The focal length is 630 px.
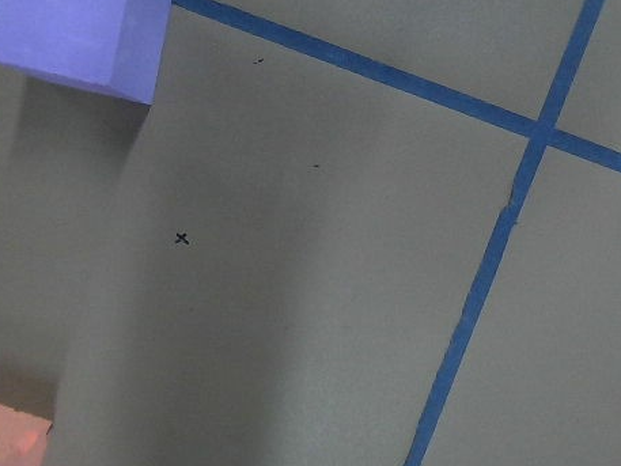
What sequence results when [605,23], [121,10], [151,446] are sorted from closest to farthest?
1. [121,10]
2. [605,23]
3. [151,446]

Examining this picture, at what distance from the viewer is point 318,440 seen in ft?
1.172

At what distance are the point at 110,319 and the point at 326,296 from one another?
122 mm

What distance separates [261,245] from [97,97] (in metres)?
0.121

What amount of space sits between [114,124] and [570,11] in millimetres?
257

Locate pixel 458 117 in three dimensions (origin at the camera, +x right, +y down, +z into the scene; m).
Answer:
(0.082, -0.064, 0.342)

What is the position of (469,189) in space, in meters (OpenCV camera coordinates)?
(0.088, -0.024, 0.344)

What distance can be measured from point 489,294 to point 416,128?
101 mm

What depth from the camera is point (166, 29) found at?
0.350 m

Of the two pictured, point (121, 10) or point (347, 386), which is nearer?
point (121, 10)

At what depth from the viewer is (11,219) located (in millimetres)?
362

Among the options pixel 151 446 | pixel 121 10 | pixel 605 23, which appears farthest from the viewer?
pixel 151 446

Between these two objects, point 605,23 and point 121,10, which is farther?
point 605,23

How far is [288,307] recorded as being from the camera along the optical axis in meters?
0.354

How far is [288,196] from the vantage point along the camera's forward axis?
351 millimetres

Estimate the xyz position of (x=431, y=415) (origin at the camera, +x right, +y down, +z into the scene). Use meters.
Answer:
(0.069, 0.103, 0.352)

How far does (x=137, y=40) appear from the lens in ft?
1.030

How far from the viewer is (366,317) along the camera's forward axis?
1.153 ft

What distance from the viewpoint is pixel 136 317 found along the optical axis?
1.183 feet

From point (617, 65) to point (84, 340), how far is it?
0.333m

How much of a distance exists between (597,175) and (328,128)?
151 millimetres

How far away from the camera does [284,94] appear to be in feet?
1.141

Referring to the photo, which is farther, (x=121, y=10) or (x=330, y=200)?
(x=330, y=200)
